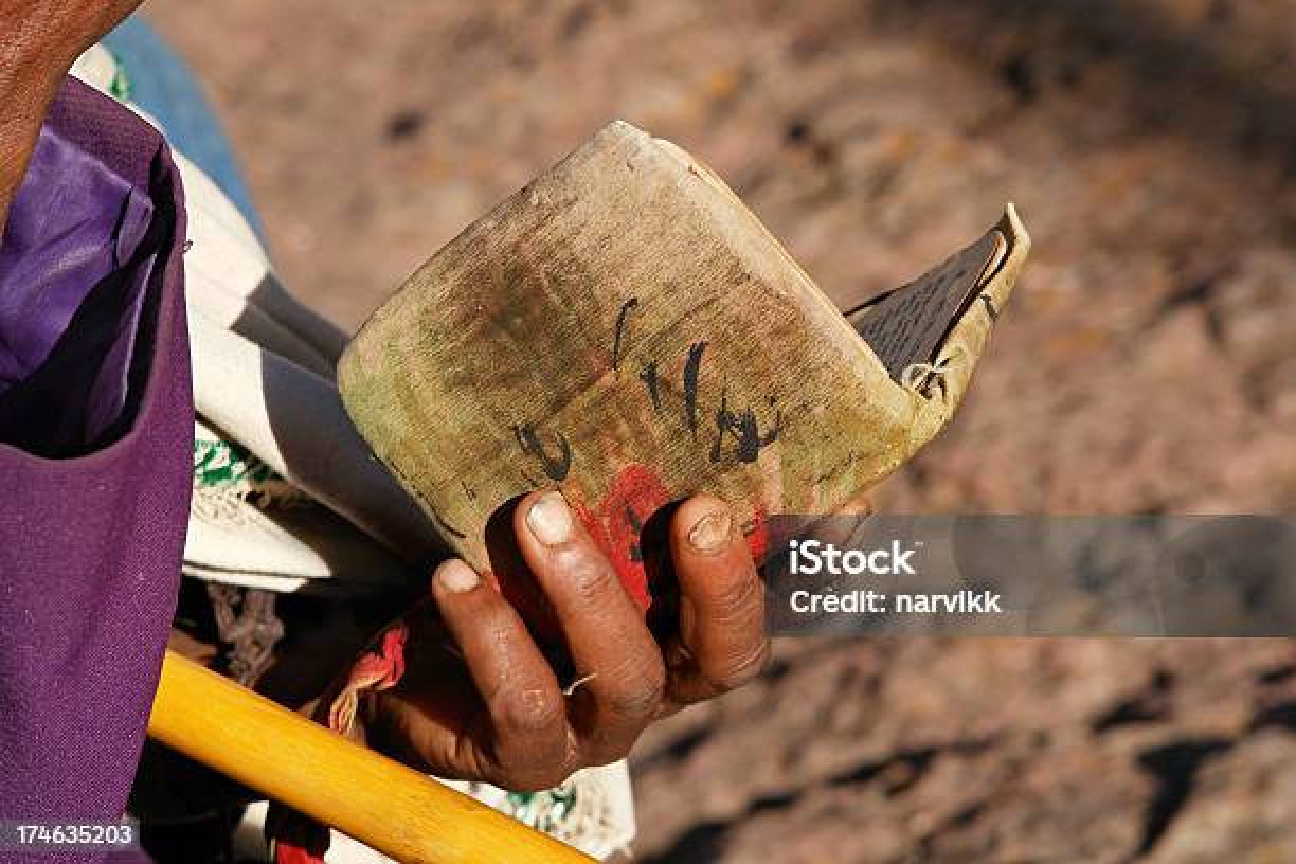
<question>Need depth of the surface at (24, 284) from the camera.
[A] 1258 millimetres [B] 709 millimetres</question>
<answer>[B] 709 millimetres</answer>
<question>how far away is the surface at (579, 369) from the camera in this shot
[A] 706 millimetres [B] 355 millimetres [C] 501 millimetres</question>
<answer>[A] 706 millimetres</answer>
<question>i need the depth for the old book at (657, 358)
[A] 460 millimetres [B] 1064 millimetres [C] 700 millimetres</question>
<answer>[C] 700 millimetres</answer>
